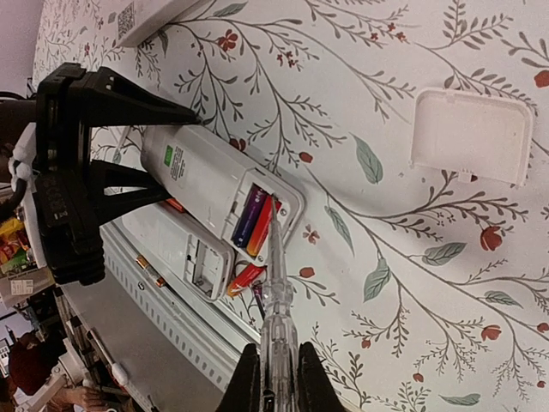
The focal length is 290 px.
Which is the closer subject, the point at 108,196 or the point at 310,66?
the point at 310,66

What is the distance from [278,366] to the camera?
0.249 feet

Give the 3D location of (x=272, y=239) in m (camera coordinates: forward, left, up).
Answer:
(0.133, 0.002, -0.016)

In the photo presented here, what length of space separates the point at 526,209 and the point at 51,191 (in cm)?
21.4

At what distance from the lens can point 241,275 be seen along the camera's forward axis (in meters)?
0.199

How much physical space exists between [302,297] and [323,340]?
0.035 metres

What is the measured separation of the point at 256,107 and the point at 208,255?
0.368 feet

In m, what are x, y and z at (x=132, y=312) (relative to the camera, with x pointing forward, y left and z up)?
(0.345, 0.194, -0.146)

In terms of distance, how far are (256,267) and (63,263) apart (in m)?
0.121

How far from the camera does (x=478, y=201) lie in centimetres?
11.5

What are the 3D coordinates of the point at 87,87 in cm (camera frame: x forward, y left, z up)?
(12.6, 10.1, 6.3)

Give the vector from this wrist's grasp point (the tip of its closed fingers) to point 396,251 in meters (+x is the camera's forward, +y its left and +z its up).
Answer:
(0.050, -0.062, 0.028)

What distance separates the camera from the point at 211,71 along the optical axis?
0.589 feet

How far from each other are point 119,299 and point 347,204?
0.358m

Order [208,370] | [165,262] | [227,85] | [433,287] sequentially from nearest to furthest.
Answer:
[433,287], [227,85], [165,262], [208,370]

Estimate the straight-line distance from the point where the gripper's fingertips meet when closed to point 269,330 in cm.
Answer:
1.3

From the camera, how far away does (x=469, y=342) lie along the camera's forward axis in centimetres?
12.8

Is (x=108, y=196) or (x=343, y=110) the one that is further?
(x=108, y=196)

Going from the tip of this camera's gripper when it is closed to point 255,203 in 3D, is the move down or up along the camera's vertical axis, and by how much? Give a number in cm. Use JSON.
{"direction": "up", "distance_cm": 5.3}

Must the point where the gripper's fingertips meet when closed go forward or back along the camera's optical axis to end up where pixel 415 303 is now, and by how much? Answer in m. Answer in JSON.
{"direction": "forward", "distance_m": 0.049}

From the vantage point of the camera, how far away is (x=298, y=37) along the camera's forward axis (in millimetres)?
142

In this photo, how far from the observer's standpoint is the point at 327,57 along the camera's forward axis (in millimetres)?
137

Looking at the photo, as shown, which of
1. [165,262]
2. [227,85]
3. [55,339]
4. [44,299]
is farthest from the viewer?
[44,299]

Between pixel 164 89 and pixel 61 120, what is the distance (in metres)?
0.096

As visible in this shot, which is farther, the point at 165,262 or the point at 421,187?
the point at 165,262

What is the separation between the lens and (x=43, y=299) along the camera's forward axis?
7.941 ft

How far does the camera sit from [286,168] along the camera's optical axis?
0.549 ft
